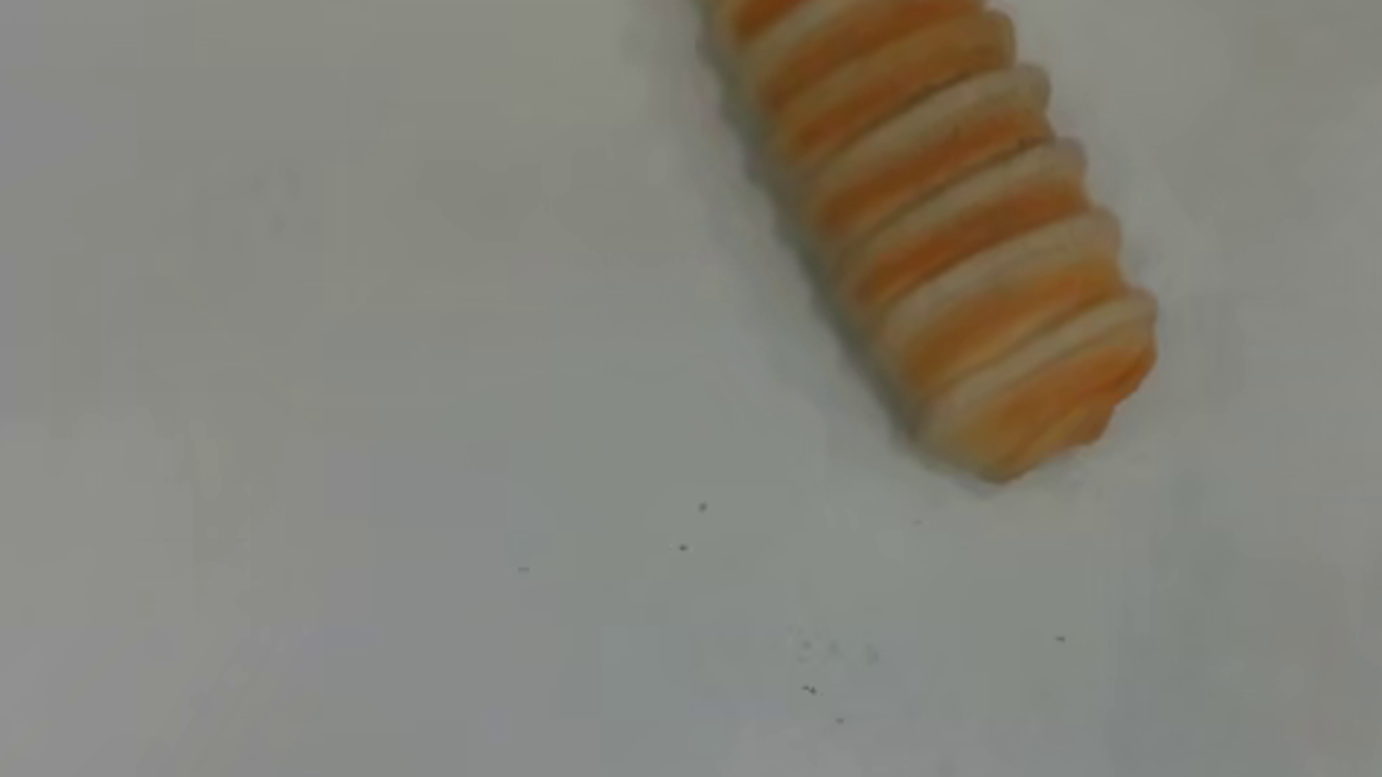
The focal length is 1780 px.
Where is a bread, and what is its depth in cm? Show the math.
Location: (929, 173)
Edge pixels: (789, 219), (1047, 92)
Span in pixels = sqrt((1047 - 789)^2 + (219 - 92)^2) = 288 px
Physical span: about 6.3 cm
Distance from the camera = focal length * physical span / span in pixels = 1780 * 6.3 / 288 = 38.9 cm
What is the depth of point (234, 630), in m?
0.374
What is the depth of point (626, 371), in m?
0.398
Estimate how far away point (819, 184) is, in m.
0.385
